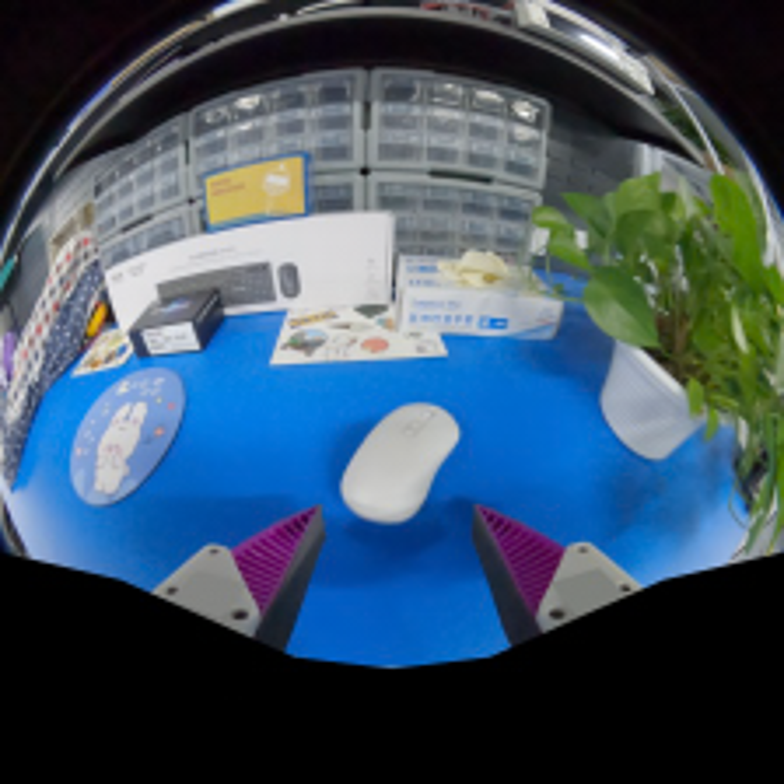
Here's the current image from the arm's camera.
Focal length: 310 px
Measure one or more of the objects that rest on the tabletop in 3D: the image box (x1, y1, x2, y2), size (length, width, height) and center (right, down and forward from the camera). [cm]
- white computer mouse: [340, 402, 458, 525]; [11.0, 5.8, 3.0]; [0.9, 5.4, 23.2] cm

